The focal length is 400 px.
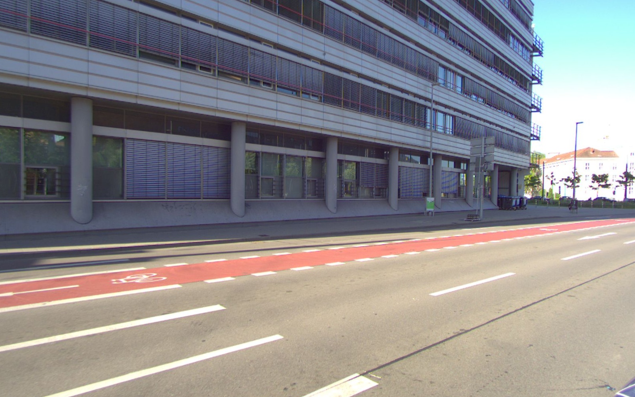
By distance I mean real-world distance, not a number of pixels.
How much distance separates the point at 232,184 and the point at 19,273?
9548mm

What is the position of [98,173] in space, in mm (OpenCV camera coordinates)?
(-7653, -825, 13696)

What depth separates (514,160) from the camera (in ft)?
131

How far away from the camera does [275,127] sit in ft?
61.0

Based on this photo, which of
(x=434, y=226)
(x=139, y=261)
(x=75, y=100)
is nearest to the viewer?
(x=139, y=261)

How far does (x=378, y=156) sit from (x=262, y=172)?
8813 millimetres

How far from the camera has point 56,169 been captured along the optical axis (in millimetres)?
12827

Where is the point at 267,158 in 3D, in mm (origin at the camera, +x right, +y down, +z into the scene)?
(-2434, -1845, 19140)

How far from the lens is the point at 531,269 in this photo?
8412 millimetres

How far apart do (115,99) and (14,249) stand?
18.9ft

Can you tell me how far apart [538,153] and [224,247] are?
150ft

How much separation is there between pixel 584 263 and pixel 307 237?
27.9 ft

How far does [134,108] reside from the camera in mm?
14465

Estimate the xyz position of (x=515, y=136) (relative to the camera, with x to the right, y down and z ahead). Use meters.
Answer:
(19.89, -5.97, 40.15)

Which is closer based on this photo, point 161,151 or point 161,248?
point 161,248

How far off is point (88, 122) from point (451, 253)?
11.8 meters

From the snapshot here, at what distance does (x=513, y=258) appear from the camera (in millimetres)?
9795

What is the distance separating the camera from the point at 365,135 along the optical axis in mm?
22192

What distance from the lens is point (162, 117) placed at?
1516cm

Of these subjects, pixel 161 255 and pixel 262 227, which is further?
pixel 262 227

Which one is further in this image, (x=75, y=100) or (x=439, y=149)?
(x=439, y=149)

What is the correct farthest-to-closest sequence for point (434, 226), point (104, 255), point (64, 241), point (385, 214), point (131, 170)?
point (385, 214)
point (434, 226)
point (131, 170)
point (64, 241)
point (104, 255)

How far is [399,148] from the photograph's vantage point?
26861 mm
